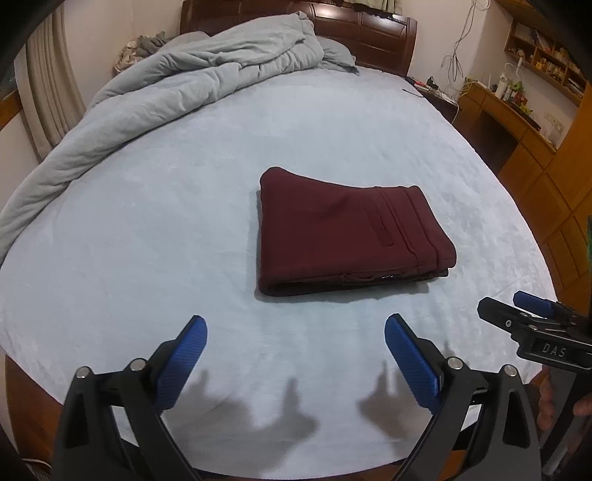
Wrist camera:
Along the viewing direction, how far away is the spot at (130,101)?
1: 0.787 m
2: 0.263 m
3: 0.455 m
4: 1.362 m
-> 3
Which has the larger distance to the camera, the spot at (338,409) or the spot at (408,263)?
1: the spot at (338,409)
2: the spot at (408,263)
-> 2
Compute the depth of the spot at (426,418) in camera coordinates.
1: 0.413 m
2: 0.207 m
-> 2
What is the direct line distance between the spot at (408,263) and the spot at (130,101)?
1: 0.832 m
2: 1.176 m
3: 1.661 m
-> 1
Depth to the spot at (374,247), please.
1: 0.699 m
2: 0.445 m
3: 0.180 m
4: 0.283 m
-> 4
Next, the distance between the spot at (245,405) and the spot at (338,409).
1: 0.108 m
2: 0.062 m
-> 1
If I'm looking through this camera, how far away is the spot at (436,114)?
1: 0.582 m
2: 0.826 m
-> 2
